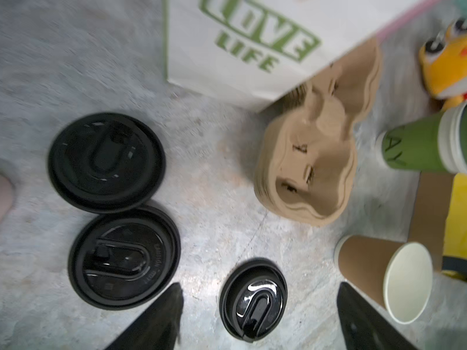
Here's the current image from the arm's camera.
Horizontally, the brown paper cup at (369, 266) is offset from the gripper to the right.
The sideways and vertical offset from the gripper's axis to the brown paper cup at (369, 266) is 13.5 cm to the right and 10.6 cm down.
